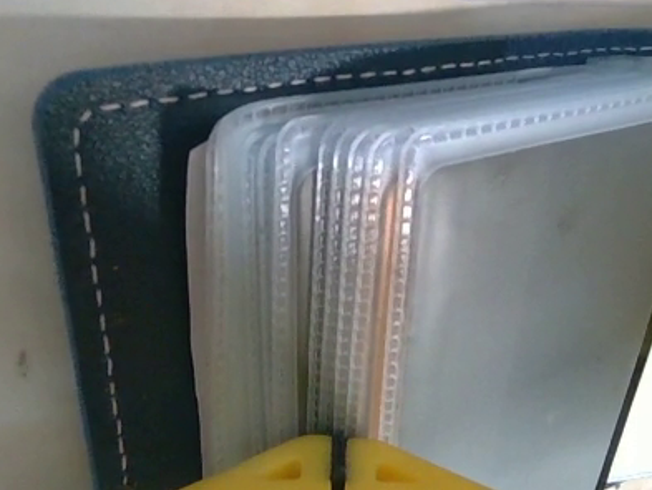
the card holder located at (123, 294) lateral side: Left
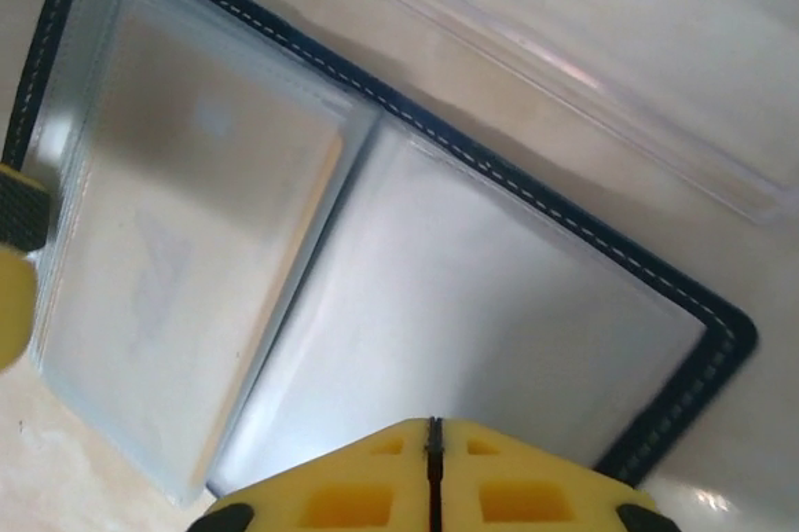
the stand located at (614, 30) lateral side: Right
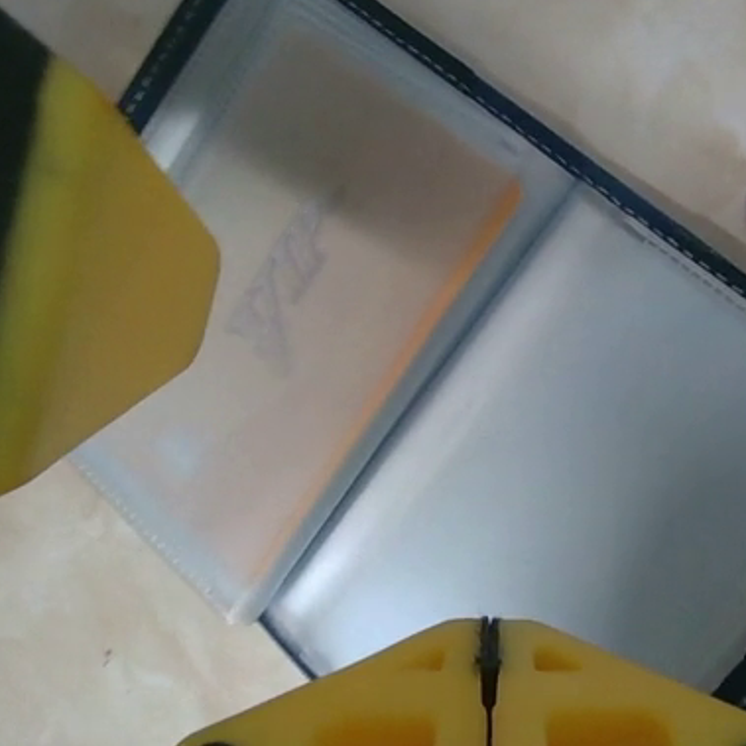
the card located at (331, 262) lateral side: Left
